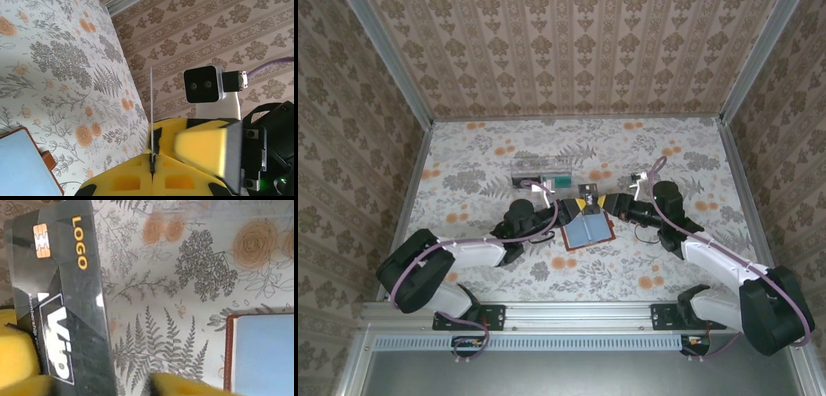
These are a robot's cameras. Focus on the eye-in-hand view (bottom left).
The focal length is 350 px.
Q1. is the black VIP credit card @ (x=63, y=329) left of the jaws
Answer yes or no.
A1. yes

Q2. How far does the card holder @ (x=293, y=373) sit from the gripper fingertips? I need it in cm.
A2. 17.0 cm

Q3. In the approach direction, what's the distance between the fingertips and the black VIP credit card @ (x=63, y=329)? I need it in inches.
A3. 0.8 in

